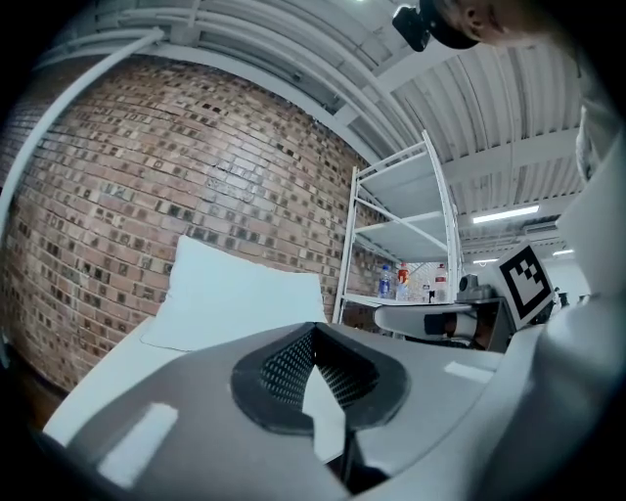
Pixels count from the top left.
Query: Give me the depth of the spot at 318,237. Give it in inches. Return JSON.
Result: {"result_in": 35.9}
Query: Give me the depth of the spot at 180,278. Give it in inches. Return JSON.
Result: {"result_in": 15.0}
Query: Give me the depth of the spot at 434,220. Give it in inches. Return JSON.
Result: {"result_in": 23.5}
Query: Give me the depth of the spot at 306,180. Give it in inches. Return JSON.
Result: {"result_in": 35.8}
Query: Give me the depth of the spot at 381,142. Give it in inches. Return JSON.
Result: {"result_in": 53.9}
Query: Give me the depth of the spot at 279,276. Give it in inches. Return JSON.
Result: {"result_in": 24.4}
